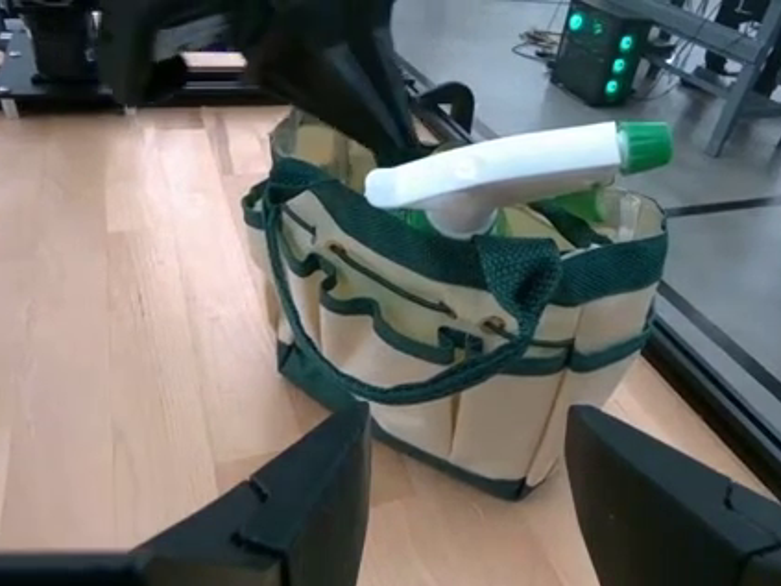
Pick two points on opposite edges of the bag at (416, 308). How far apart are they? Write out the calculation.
Physical size ≈ 16.5 cm
Opposite edges: (266, 273), (631, 360)
Apparent size = √((631 − 266)² + (360 − 273)²) = 375 px
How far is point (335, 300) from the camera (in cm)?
25.8
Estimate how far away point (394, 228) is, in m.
0.222
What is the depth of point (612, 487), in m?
0.086
